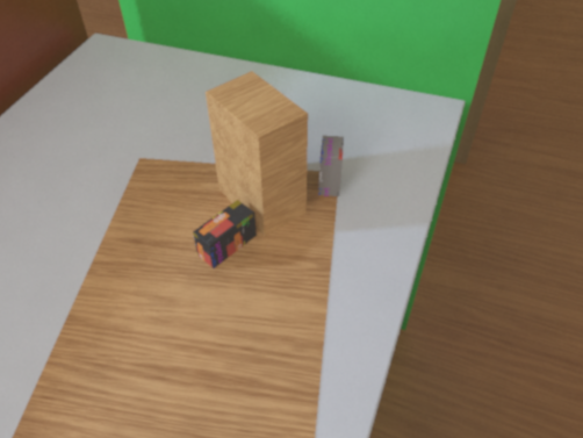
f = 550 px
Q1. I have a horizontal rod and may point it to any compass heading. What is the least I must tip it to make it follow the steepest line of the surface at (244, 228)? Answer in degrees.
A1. About 89°

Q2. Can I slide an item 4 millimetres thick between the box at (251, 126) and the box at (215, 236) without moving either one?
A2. Yes

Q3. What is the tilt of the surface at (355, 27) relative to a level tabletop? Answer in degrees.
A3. About 90°

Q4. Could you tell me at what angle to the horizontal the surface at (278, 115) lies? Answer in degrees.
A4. About 0°

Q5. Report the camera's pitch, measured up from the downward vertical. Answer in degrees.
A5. About 42°

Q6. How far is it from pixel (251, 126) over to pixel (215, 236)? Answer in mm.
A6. About 139 millimetres

